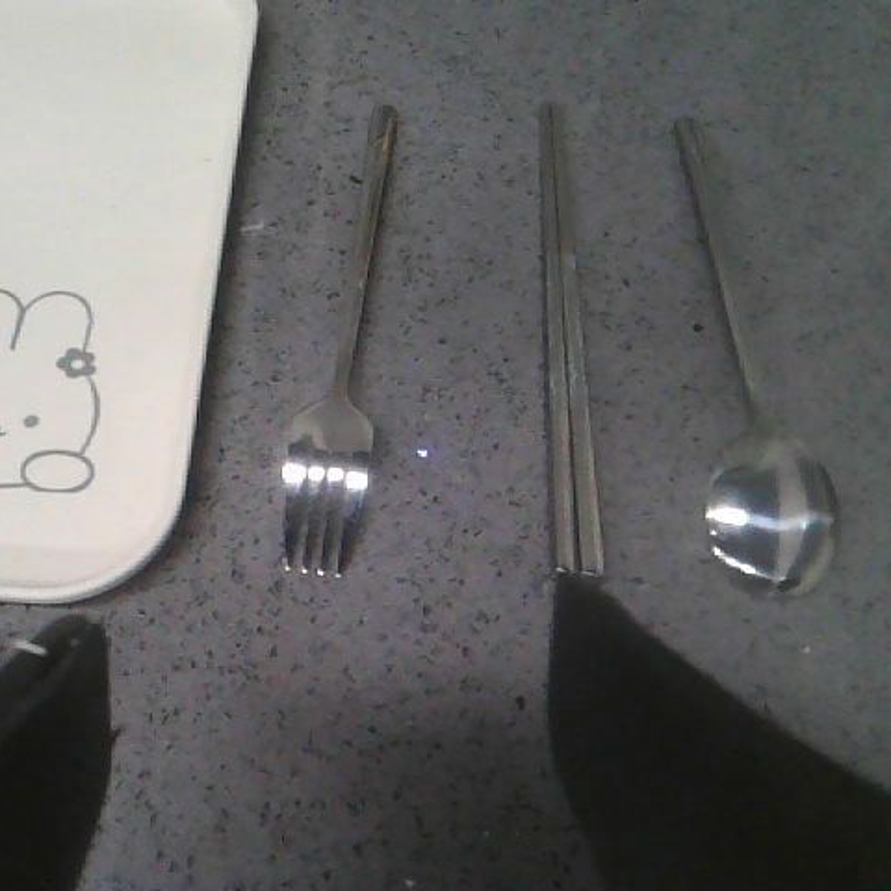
Euclidean distance to the spoon from fingertips:
19.5 centimetres
distance, fingertips to the fork at (329,455):
15.6 centimetres
